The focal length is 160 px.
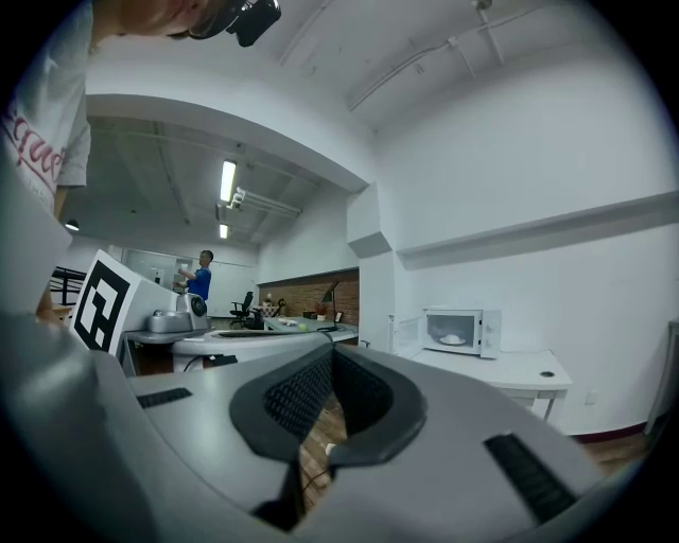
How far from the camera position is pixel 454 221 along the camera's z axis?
96.3 centimetres

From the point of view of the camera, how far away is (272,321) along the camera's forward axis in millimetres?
1813

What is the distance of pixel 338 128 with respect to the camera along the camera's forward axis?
1.336 meters

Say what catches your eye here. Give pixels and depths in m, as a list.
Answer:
- plate (453, 339): 0.772 m

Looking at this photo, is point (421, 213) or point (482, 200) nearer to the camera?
point (482, 200)

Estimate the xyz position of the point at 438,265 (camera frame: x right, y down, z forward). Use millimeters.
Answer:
(804, -28, 1174)

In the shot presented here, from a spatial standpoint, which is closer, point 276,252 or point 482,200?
point 482,200

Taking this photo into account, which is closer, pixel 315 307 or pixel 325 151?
pixel 325 151

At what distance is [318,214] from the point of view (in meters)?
2.597

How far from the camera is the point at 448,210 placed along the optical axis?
3.283 feet

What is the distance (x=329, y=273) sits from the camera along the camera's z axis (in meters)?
2.217

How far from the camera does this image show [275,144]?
40.97 inches

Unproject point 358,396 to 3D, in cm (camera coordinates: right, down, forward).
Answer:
(1.1, 7.7, 8.1)

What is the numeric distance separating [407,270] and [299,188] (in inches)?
104.40

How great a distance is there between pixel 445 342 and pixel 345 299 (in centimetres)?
134.5

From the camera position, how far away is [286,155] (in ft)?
3.801

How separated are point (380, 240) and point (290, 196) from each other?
2.677 m

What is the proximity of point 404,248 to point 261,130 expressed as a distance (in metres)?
1.458
